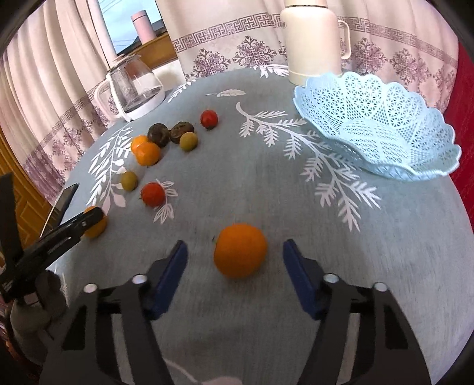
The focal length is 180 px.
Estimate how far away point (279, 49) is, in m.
0.416
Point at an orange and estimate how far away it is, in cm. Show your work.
Location: (240, 246)
Edge pixels: (216, 243), (263, 259)
Size in pixels = √((263 − 216)² + (259 − 243)²) = 50 px
Physical size ≈ 3.4 cm
Distance = focal length × physical size ÷ size in pixels = 180 × 3.4 ÷ 50 = 12.2 cm
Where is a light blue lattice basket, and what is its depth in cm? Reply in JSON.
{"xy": [381, 126], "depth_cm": 18.1}
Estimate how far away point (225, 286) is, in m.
0.123
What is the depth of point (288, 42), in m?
0.257
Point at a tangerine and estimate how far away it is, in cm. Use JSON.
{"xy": [147, 154], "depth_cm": 23.5}
